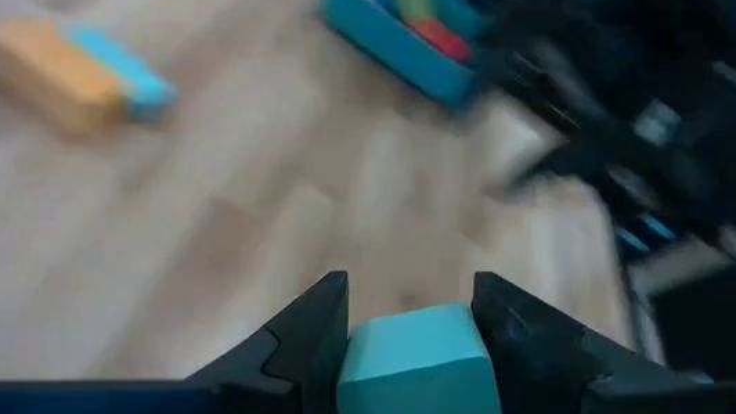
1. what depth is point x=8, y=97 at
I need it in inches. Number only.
9.4
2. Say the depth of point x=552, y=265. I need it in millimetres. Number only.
432
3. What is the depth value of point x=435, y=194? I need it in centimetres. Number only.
39.3
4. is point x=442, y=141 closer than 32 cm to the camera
no
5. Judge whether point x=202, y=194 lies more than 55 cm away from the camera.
no
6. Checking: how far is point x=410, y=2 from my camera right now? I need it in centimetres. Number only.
51.9
